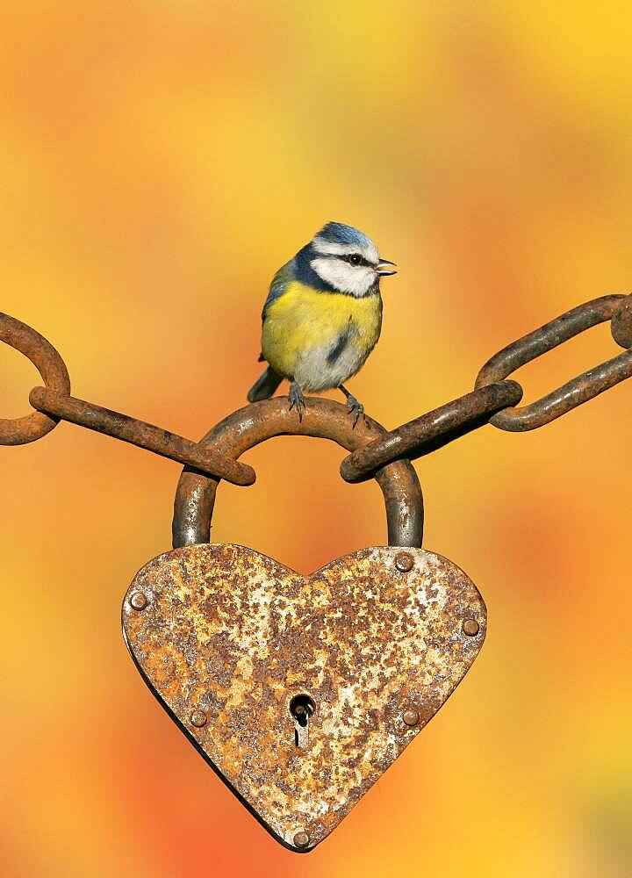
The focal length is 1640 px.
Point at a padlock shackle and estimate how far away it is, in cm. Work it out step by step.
Position in the image: (290, 425)
Edges: (185, 467), (413, 469)
Span in the image = √((413 - 185)² + (469 - 467)²) = 228 px
Actual span ≈ 9.7 cm
Distance = focal length × actual span / span in the image = 1640 × 9.7 / 228 = 69.8 cm
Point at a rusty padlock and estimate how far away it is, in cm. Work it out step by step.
Position in the image: (302, 640)
Edges: (281, 398), (312, 847)
Span in the image = √((312 - 281)² + (847 - 398)²) = 450 px
Actual span ≈ 19.0 cm
Distance = focal length × actual span / span in the image = 1640 × 19.0 / 450 = 69.2 cm
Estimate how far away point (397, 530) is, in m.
0.707
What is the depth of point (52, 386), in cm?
67.1
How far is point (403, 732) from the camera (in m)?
0.696
